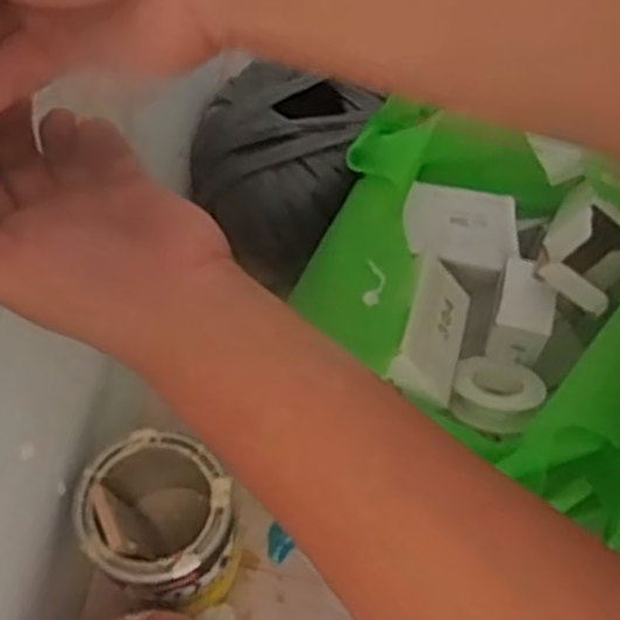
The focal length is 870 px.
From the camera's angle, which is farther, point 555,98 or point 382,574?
point 382,574

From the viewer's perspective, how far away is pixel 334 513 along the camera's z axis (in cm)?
30.2

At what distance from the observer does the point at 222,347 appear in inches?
12.80

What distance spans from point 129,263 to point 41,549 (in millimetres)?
311

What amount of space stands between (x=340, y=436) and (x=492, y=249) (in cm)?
40.2

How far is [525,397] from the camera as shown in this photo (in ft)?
2.04

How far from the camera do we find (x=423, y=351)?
1.926 feet

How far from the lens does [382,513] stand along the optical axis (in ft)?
0.97

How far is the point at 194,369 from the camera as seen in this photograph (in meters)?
0.33

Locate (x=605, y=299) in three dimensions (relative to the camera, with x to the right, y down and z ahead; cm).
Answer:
(20.0, -0.7, 60.6)

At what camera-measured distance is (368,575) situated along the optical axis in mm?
294

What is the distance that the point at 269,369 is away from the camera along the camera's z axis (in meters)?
0.32

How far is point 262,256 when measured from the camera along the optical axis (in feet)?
2.50

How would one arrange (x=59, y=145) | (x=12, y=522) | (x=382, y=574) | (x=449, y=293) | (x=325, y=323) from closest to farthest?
(x=382, y=574)
(x=59, y=145)
(x=12, y=522)
(x=325, y=323)
(x=449, y=293)

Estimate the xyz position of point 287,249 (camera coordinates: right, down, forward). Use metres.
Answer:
(-0.020, -0.053, 0.755)

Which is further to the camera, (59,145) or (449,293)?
(449,293)

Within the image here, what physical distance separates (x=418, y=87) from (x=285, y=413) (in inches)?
4.92

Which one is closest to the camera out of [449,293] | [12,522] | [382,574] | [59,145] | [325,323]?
[382,574]

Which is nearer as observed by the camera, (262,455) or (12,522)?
(262,455)

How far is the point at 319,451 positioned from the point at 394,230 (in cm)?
32.4

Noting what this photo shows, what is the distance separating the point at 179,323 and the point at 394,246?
0.30m

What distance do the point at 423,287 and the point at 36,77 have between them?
0.40m

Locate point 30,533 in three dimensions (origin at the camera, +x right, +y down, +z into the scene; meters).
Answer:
(-0.179, 0.143, 0.545)
